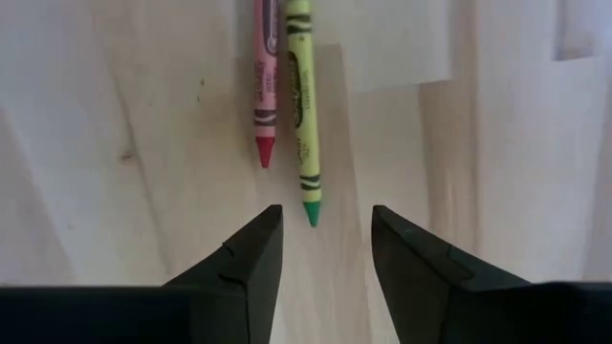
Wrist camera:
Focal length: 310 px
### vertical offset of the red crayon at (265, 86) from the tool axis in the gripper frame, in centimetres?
Shift 4.4 centimetres up.

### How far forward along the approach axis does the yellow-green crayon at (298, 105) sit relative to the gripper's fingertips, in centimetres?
Approx. 2.6 centimetres.

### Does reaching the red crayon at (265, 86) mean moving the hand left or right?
Looks like left.

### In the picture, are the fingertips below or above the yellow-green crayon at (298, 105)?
The fingertips appear below the yellow-green crayon at (298, 105) in the picture.

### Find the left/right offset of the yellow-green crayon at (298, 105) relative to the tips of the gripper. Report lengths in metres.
0.013 metres to the left or so.

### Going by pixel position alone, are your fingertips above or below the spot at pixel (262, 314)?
In the picture, the fingertips are above the spot at pixel (262, 314).

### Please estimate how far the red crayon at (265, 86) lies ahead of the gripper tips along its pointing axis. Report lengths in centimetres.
Approx. 2.6 centimetres.

